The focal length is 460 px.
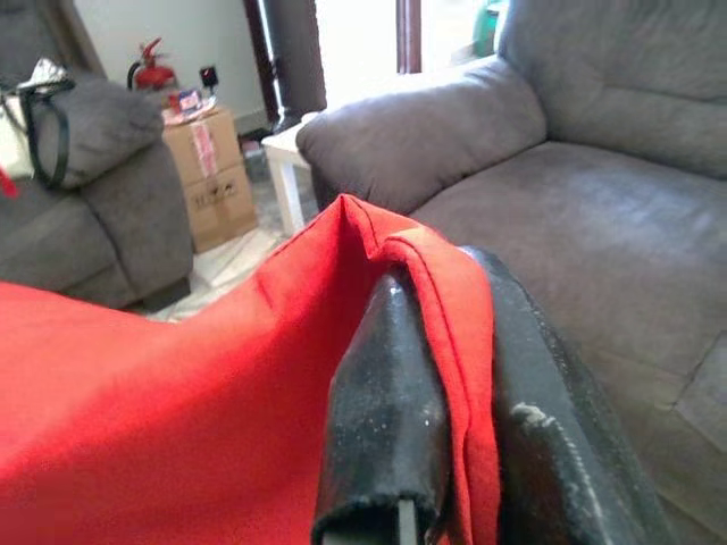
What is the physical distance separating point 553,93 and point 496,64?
0.16 meters

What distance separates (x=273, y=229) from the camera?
4.965ft

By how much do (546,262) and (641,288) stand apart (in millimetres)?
119

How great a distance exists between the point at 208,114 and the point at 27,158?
0.46m

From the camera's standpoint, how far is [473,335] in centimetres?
5.9

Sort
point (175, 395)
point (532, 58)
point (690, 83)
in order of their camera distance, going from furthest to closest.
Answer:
point (532, 58), point (690, 83), point (175, 395)

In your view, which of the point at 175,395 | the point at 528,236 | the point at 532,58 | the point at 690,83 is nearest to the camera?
the point at 175,395

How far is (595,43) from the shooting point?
35.02 inches

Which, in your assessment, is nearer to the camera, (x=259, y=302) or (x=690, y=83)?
(x=259, y=302)

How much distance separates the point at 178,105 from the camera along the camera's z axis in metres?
1.26

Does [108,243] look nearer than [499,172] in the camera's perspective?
No

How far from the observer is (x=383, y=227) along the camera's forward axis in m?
0.09

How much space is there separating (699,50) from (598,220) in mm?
405

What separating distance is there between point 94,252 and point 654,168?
3.814 feet

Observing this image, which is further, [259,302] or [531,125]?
[531,125]

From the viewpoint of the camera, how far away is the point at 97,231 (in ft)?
3.34

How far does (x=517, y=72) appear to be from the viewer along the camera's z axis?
1.01m

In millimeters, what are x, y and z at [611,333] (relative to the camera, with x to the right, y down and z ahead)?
(311, 84, 574)

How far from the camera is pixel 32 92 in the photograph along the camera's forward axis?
3.559 ft

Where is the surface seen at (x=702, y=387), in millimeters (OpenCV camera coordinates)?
(380, 136, 514)

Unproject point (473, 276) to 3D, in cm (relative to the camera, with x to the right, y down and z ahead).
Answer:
(1.6, 0.1, 6.8)

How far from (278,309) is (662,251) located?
684mm

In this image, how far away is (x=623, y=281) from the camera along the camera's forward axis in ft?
1.97
